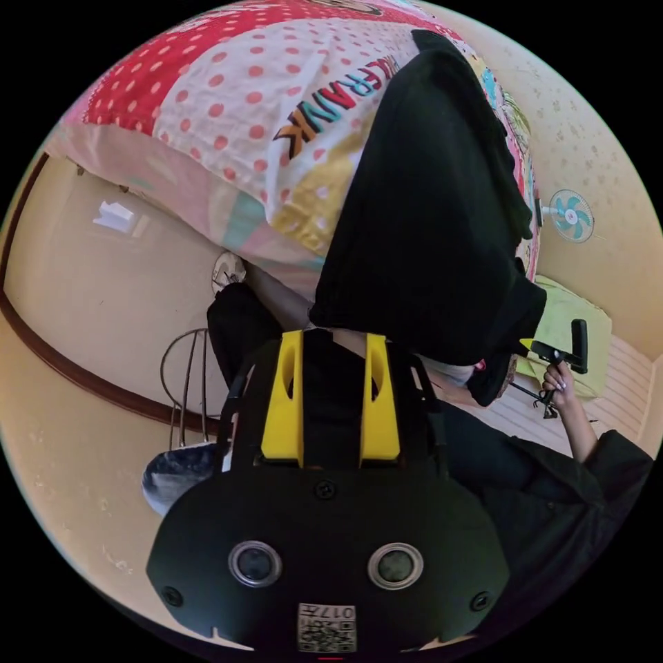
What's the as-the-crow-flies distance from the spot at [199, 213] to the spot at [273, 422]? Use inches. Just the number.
9.8
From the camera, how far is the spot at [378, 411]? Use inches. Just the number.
3.0
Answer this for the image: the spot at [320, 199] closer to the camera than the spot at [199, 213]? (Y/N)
Y
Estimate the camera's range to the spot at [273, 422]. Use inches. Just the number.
2.7
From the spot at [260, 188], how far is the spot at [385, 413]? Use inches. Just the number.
6.0
